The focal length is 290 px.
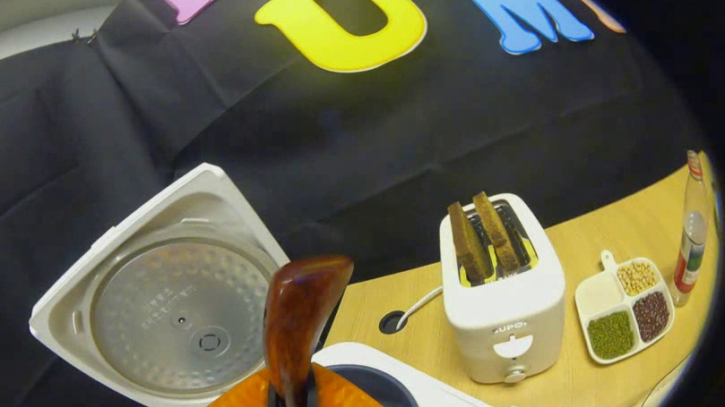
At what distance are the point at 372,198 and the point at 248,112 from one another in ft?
1.29

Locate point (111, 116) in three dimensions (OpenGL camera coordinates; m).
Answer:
(-0.809, 0.393, -0.665)

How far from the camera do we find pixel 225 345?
22.2 cm

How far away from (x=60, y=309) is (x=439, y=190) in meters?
0.70

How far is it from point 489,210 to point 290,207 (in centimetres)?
55.6

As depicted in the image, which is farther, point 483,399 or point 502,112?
point 502,112

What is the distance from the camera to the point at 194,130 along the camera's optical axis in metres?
0.71

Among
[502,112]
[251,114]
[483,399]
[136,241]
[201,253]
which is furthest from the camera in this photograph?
[251,114]

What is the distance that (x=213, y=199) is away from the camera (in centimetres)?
21.8

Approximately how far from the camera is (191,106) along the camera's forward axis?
0.68 m

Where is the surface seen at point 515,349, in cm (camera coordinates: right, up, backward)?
(16.3, -14.7, -21.8)

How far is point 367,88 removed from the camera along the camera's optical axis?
58.5cm

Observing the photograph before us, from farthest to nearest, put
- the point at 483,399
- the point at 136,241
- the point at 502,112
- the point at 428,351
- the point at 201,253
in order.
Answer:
the point at 502,112
the point at 428,351
the point at 483,399
the point at 201,253
the point at 136,241

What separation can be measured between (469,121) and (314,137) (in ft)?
1.18

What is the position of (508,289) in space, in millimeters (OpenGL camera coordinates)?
(150, -86, -247)

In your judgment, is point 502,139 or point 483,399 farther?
point 502,139

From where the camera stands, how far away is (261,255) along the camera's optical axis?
0.811 ft

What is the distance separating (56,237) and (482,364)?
106.5 centimetres

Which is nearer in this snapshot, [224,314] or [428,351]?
[224,314]

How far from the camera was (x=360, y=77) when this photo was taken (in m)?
0.57

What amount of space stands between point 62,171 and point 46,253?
31.9 cm

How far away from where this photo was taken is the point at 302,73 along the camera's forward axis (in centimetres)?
58.7

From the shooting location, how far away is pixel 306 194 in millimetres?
730
